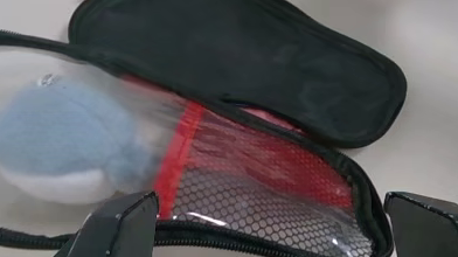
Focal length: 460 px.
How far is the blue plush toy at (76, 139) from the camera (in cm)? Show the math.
Real span: about 6.3 cm
Edge pixels: (47, 200), (101, 91)
Span in pixels = sqrt((101 - 47)^2 + (200 - 91)^2) = 122 px
Depth = focal length * real span / span in pixels = 460 * 6.3 / 122 = 23.8 cm
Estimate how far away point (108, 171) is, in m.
0.224
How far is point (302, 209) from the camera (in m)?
0.233
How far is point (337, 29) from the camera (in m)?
0.374
